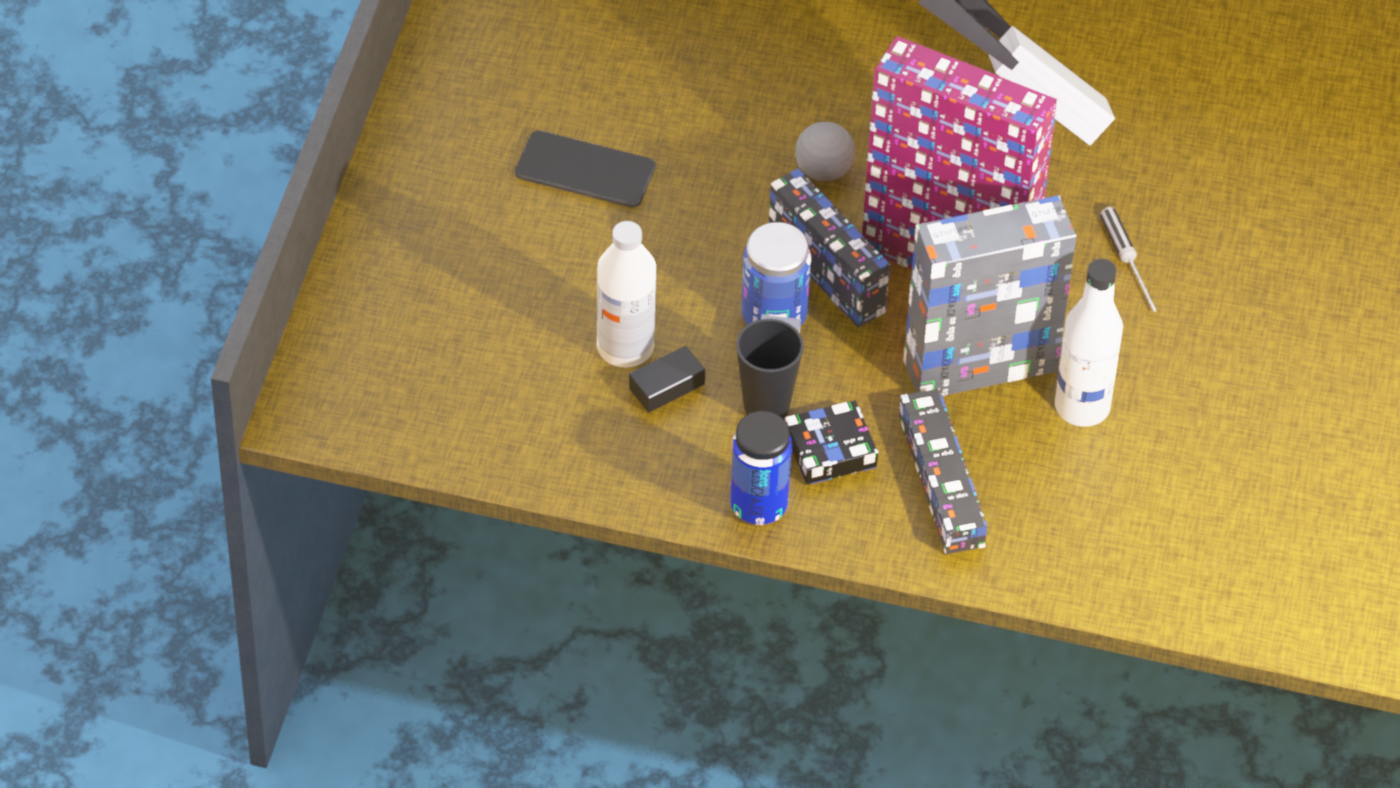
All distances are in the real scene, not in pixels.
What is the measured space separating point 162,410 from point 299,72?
22.68 inches

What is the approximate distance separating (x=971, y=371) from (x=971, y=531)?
8.34 inches

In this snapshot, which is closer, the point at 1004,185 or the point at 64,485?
the point at 1004,185

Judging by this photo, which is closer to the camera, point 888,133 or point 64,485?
point 888,133

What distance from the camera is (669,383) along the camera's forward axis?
16.221 feet

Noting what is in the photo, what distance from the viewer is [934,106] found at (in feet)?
15.935

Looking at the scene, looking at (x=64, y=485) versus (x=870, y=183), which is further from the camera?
(x=64, y=485)

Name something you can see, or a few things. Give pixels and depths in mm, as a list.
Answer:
- block (667, 379): 4947 mm
- box (833, 248): 4987 mm

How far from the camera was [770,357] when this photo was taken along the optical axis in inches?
194.57

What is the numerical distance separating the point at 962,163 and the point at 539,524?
59.1 cm

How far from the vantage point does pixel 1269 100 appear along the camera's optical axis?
17.203 ft

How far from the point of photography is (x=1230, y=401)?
4.981 m

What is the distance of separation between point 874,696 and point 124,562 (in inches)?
36.29

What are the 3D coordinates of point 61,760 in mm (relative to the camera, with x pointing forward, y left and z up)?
(5402, 748, -430)

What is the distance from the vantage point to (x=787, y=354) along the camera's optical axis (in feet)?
16.164

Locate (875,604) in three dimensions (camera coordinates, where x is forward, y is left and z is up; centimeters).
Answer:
(556.2, -21.2, -25.4)

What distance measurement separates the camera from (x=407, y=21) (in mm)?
5287

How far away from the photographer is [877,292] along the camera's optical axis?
16.415ft
